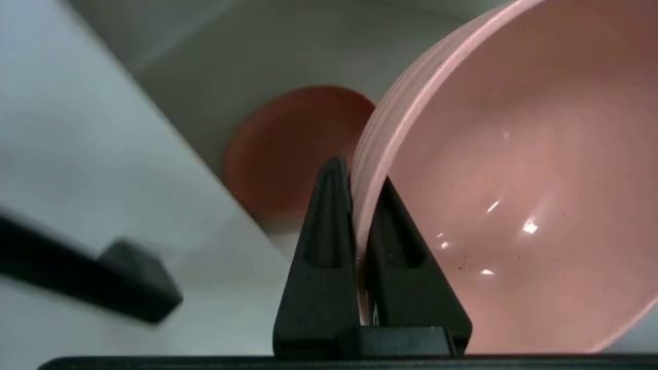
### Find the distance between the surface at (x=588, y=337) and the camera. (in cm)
13.8 cm.

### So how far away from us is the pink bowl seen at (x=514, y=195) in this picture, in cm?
15.2 cm.

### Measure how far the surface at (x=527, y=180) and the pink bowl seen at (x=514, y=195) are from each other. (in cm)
0.9 cm.

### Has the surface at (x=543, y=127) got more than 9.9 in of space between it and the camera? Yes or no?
No.

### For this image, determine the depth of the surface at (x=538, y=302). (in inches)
5.8 in.

